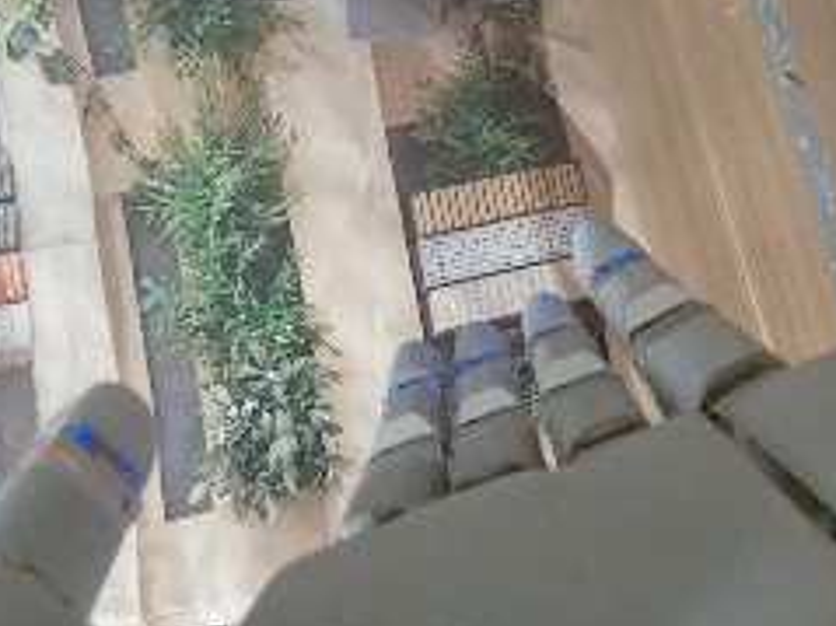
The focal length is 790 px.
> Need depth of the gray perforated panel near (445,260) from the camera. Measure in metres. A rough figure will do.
about 0.52 m
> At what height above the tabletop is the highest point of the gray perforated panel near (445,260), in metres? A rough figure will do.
about 0.14 m
